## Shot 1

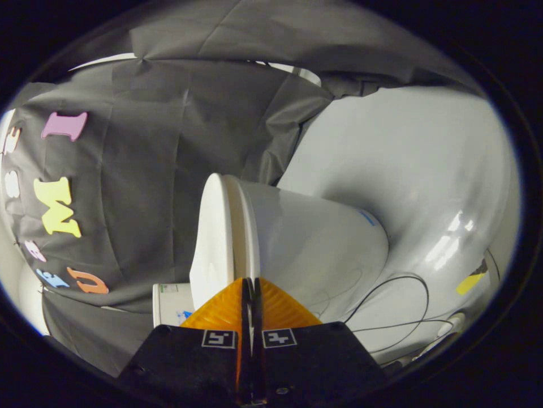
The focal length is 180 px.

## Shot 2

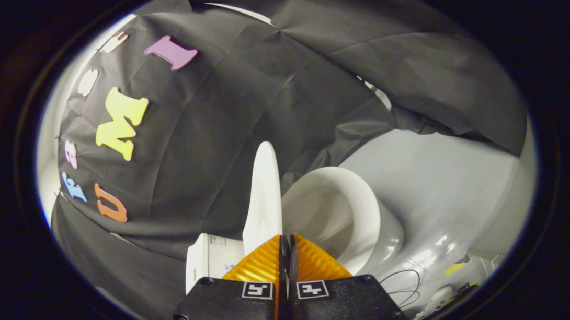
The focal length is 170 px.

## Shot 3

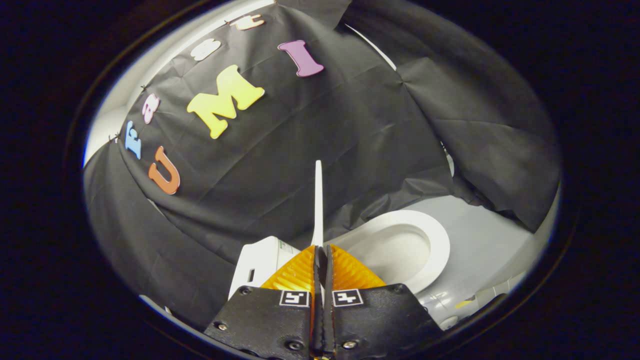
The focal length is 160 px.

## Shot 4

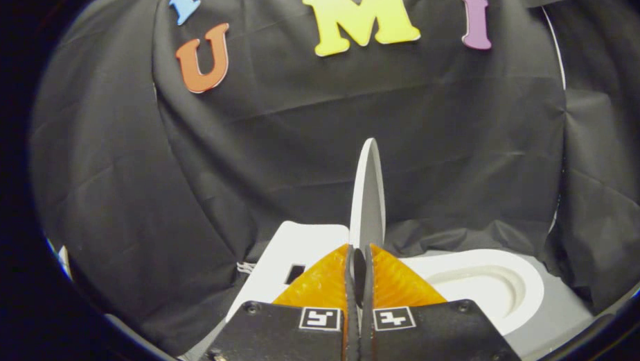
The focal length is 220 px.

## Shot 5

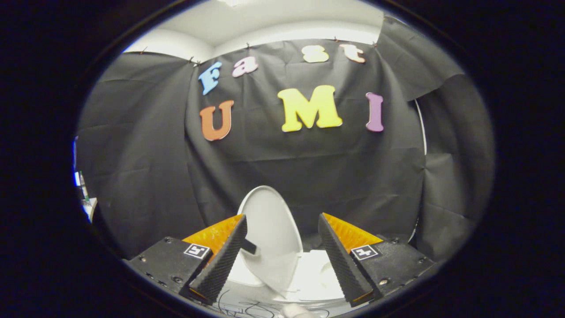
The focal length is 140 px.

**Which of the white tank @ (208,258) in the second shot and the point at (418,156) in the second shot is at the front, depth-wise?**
The white tank @ (208,258) in the second shot.

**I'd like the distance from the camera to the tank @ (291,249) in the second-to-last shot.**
0.485 metres.

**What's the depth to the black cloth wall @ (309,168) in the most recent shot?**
0.945 metres.

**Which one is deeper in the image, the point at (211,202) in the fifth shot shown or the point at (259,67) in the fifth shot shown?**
The point at (211,202) in the fifth shot shown.

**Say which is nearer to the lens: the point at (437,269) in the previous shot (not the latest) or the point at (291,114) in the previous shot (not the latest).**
The point at (437,269) in the previous shot (not the latest).

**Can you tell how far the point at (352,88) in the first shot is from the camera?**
0.442 metres.

